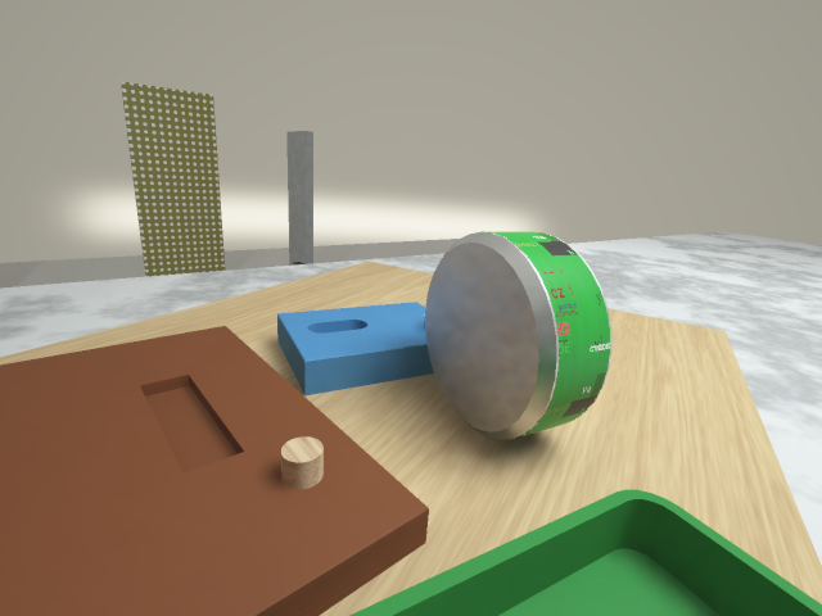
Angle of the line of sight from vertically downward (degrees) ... 72
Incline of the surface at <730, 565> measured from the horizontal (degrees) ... 90
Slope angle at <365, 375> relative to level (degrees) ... 90
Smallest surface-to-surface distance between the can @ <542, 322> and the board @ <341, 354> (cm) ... 1
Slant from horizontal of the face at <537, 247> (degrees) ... 20
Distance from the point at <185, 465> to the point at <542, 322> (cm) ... 13
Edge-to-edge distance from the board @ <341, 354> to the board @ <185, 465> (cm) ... 1
